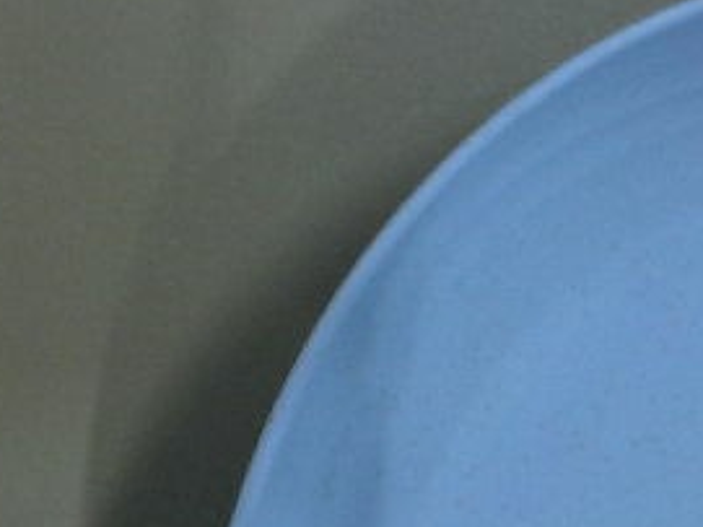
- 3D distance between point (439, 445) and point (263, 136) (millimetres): 56
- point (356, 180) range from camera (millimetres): 192
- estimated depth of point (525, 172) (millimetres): 188
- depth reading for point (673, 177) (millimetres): 203
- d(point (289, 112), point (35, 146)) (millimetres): 40
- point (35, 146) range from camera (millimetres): 176
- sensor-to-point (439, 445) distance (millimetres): 195
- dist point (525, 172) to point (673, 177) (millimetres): 30
